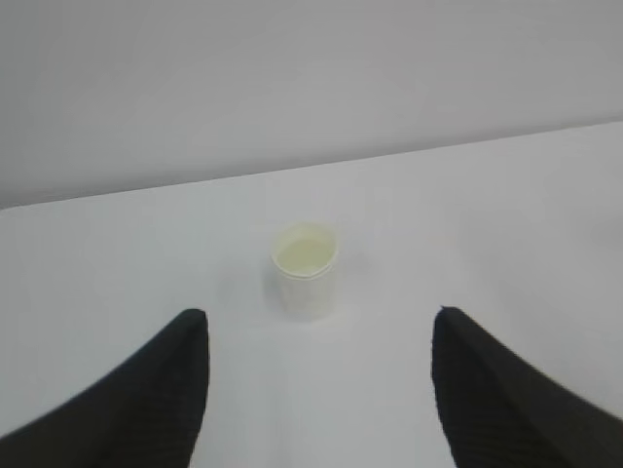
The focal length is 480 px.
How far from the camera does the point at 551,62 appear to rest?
674 mm

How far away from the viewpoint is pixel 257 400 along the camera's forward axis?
43.7cm

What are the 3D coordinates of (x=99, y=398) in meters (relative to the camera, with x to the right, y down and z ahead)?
(-0.035, 0.030, 0.079)

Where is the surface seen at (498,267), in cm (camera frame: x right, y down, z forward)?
(21.0, 5.6, 54.0)

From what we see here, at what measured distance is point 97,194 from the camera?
724mm

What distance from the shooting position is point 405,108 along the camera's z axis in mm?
693

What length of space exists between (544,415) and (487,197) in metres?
0.596

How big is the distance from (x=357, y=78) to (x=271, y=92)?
117mm

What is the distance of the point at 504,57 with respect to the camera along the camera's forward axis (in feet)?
2.149

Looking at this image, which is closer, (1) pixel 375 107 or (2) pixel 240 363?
(2) pixel 240 363

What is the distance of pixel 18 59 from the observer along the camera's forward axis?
557 mm

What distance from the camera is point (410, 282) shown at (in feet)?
1.742

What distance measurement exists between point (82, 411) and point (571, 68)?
2.533 ft

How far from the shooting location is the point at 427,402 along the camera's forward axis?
42.7cm

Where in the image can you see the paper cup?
[308,269]

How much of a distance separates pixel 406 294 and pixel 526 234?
177 millimetres

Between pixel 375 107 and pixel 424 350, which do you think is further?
pixel 375 107

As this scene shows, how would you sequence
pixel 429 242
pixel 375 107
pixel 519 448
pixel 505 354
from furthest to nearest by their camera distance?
pixel 375 107
pixel 429 242
pixel 505 354
pixel 519 448
